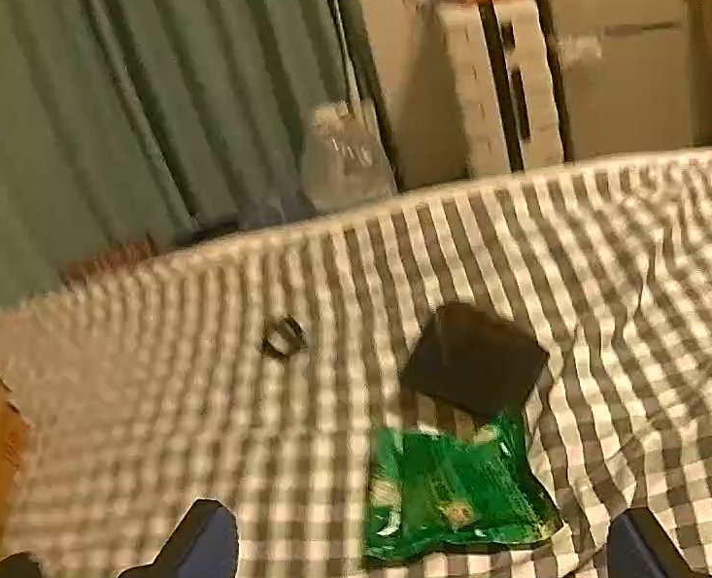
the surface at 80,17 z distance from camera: 1783 mm
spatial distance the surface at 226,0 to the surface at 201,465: 1896 mm
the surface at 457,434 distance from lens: 283 mm
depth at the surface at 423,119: 1948 mm
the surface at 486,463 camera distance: 243 mm
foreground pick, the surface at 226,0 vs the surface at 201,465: the surface at 201,465
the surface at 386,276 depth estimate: 397 mm
